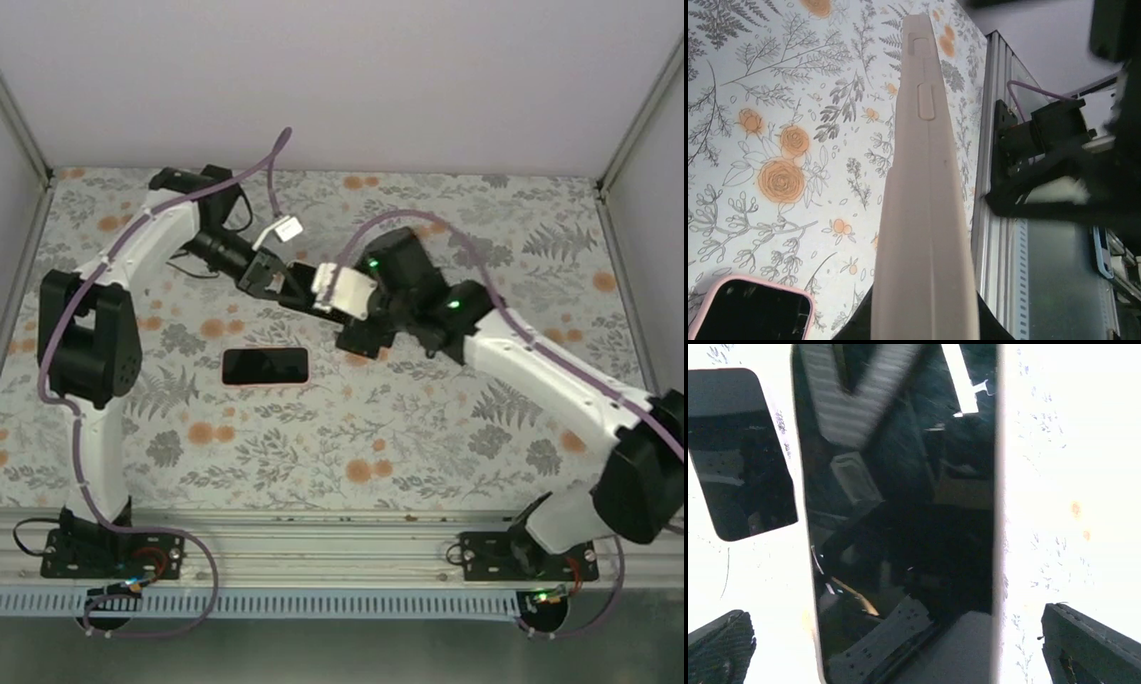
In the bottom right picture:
Question: How much distance separates the camera from pixel 752,531?
Answer: It's about 24.1 cm away.

Question: Between the phone seen at 904,521 and pixel 1079,453, what's the distance?
Answer: Just about 33.5 cm.

Question: please estimate depth for the phone seen at 904,521
Answer: Close to 32.0 cm.

Question: What's the distance from my viewpoint to pixel 1050,416?
Answer: Maybe 48.9 cm.

Question: For pixel 747,556 and pixel 778,379, whose distance to the camera is larger?
Answer: The farther one is pixel 778,379.

Question: Please report the distance between the lens and pixel 1079,453.
Answer: 49.3 cm.

